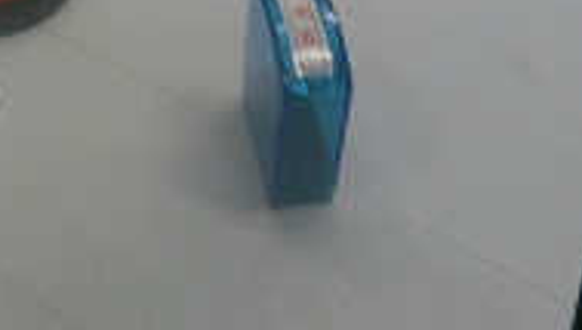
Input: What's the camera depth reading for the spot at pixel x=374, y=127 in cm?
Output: 24.8
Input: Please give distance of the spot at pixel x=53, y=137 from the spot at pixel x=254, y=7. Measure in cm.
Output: 8.6
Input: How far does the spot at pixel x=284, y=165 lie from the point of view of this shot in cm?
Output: 20.6
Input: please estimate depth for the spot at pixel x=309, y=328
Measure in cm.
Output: 19.9
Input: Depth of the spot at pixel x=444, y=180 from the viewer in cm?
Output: 23.7
